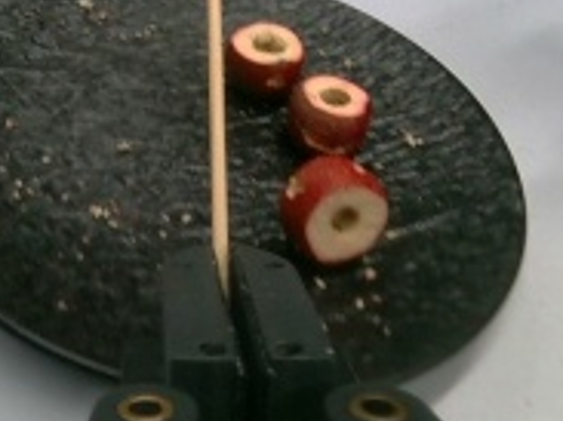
Relative to the camera, is the surface at (432, 29) farther off than the surface at (349, 213)?
[a] Yes [b] No
Answer: a
In this picture, how far from the camera is the surface at (469, 56)?
[a] 348 mm [b] 246 mm
Answer: a
Is the distance from the camera to the surface at (536, 84) greater than the distance to the surface at (130, 72)?
[a] No [b] Yes
Answer: b
Estimate the real-world distance between the surface at (469, 56) and the surface at (90, 69).
[a] 189 mm [b] 132 mm [c] 64 mm [d] 91 mm
Answer: a
How much distance separates the camera from the surface at (90, 69)?
[a] 89 mm [b] 149 mm [c] 247 mm [d] 54 mm
Answer: c
